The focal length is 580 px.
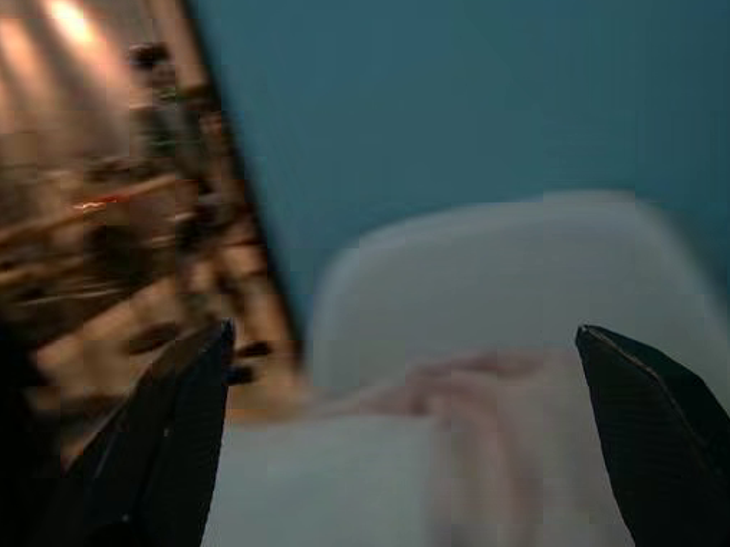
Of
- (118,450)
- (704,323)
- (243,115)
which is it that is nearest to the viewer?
(118,450)

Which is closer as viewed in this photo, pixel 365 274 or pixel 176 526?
pixel 176 526

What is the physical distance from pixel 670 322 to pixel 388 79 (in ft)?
0.908

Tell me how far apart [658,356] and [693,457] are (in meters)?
0.021

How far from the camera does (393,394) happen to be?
35.2 cm

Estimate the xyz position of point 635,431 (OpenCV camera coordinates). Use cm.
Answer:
(4.2, 2.4, 8.9)

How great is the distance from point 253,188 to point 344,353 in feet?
0.655

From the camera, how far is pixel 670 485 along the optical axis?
0.079m

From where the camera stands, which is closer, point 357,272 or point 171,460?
point 171,460

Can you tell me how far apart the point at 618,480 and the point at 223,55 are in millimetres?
519

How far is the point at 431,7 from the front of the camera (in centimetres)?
43.8

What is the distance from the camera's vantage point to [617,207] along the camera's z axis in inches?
16.39

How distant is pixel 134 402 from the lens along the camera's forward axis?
81 millimetres

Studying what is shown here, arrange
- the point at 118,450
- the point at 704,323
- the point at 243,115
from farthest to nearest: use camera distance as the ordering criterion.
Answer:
the point at 243,115 > the point at 704,323 > the point at 118,450

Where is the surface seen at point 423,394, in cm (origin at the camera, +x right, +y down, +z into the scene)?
(3.3, 6.8, 33.1)

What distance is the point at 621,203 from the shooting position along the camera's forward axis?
419 millimetres

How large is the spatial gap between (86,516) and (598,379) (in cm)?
8.2

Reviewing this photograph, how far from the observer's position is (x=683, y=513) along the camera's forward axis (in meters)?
0.076

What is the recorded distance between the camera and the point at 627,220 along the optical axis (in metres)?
0.405

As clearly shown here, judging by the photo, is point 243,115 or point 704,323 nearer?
point 704,323

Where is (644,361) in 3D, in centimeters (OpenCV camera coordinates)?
(4.3, 1.4, 9.0)

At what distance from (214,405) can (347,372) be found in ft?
1.191

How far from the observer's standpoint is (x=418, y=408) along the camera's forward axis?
1.054ft
